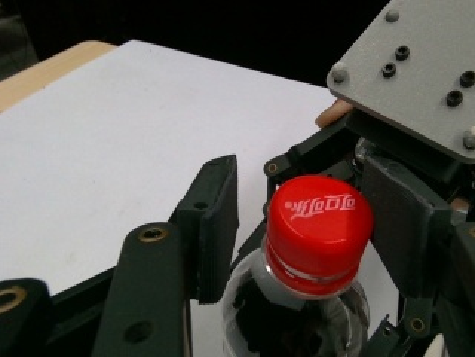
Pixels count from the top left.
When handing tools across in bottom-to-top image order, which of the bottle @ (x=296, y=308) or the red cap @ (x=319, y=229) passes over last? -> the red cap
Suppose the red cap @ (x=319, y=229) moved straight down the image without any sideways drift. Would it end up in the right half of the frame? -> yes
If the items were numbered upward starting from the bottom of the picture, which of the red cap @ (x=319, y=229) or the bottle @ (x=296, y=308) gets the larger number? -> the red cap
